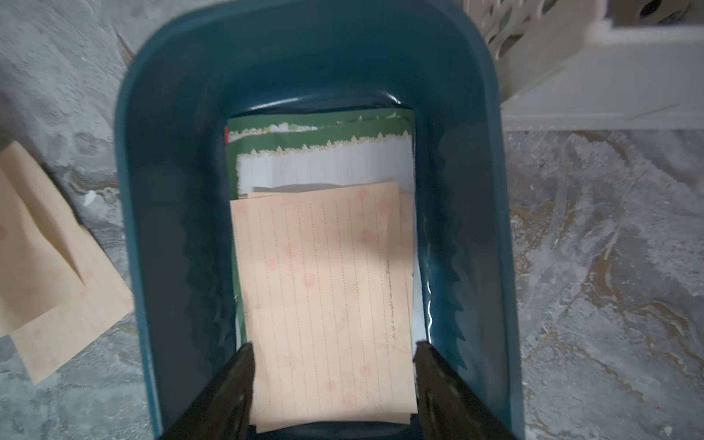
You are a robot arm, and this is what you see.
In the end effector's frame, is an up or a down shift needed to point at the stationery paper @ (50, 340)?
Down
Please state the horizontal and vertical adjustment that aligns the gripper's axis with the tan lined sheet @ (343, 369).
3 mm to the right, 69 mm down
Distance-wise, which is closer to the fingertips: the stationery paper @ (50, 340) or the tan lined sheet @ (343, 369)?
The tan lined sheet
